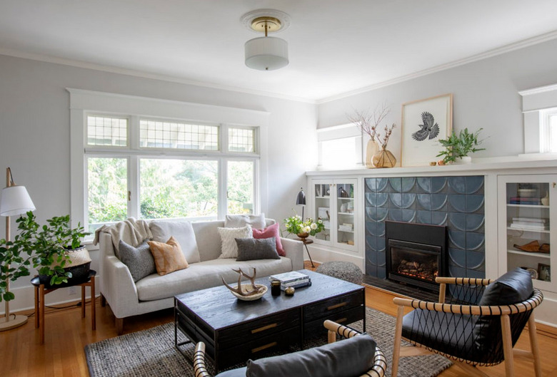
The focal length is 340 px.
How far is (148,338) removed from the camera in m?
2.86

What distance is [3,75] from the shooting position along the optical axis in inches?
133

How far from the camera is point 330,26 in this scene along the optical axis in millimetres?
2973

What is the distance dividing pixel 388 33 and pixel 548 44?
5.08 ft

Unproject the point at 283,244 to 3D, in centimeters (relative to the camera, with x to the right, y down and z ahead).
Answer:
(6, 68, 418)

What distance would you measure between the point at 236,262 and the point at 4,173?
2.45 meters

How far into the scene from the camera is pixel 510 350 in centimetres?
176

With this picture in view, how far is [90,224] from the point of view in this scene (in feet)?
12.8

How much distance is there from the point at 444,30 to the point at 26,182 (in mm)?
4265

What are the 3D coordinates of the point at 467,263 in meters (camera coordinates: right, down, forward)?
(1.94, 0.77, 3.55)

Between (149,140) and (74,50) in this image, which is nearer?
(74,50)

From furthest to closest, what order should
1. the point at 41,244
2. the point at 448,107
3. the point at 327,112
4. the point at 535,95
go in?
1. the point at 327,112
2. the point at 448,107
3. the point at 535,95
4. the point at 41,244

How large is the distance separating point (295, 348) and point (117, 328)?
1531 millimetres

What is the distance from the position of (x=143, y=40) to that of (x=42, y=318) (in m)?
2.56

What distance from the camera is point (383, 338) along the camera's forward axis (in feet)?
9.14

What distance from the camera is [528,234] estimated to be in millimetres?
3174

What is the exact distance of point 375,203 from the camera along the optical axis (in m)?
4.45

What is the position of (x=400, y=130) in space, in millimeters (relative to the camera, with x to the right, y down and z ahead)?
(1608, -764, 4555)

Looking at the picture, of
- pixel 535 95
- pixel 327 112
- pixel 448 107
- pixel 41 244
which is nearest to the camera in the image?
pixel 41 244

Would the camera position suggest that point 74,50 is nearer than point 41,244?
No

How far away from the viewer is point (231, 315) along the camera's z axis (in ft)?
7.46

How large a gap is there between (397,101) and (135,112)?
130 inches
